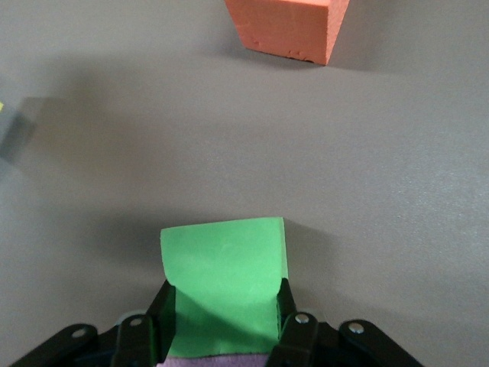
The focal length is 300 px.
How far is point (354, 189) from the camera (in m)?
0.185
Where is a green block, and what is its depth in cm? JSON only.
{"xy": [226, 267], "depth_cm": 13.5}
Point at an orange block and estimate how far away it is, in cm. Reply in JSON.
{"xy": [299, 30], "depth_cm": 16.6}
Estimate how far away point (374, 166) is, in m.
0.183
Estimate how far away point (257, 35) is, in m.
0.188
